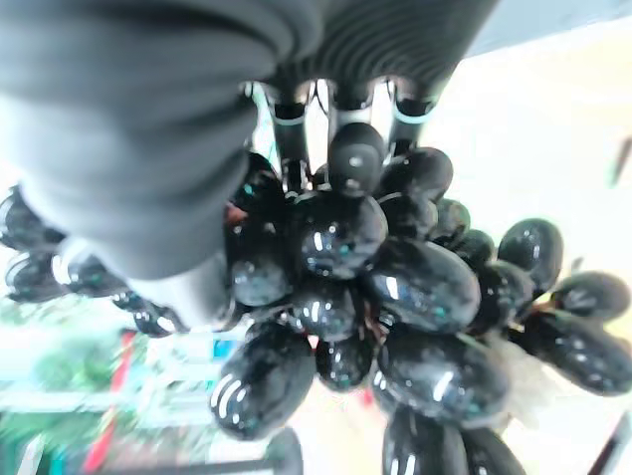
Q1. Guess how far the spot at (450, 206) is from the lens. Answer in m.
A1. 0.121 m

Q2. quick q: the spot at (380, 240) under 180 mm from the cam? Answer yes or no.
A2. yes

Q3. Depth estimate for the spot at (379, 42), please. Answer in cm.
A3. 6.5 cm

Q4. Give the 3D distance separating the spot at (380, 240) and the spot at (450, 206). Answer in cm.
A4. 5.5 cm

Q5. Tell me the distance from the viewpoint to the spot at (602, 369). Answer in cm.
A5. 9.0 cm

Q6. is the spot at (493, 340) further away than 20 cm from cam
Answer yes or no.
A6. no

